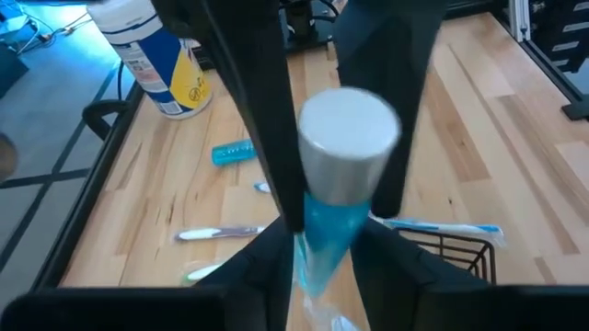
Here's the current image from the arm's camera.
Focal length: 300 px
Based on the wrist camera, what up or down move of the end effector aligns it with the white-capped blue tube near (340, 175), in meters? Round it.
Answer: up 0.03
What's the camera depth reading for the white-capped blue tube near (340, 175), in meters? Round it.
Answer: 0.06
